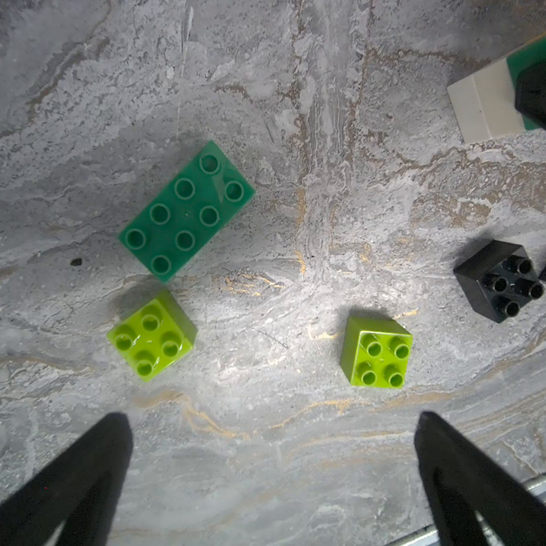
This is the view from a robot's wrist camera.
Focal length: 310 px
(1) If the loose dark-green brick located at (187,210) had been mistakenly moved to exactly where the lime brick located at (376,351) is, which way would it need to go back in the image, left or right?
A: left
B: right
Solution: A
(2) If the lime brick located at (376,351) were shoved straight toward the loose dark-green brick located at (187,210), which way would it slide in the camera's view, right or left?
A: left
B: right
Solution: A
(3) If a banner gradually covered the image from the bottom up, which of the lime brick located at (376,351) or the loose dark-green brick located at (187,210) would be hidden first?
A: the lime brick
B: the loose dark-green brick
Solution: A
(4) Starting a slow downward pan at the top of the picture, which would a viewer see before the other: the lime brick located at (376,351) or the loose dark-green brick located at (187,210)?
A: the loose dark-green brick
B: the lime brick
Solution: A
